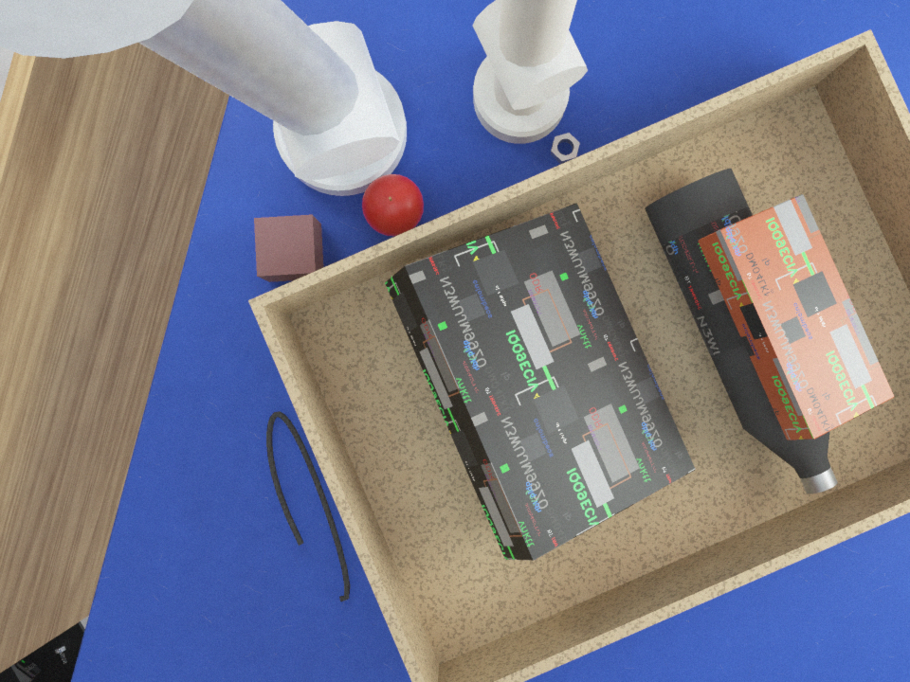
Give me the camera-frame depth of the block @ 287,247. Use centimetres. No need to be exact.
88
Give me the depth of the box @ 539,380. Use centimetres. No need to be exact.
83
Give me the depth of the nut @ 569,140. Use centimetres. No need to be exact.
93
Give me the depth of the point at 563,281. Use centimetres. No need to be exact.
86
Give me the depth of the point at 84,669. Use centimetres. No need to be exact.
92
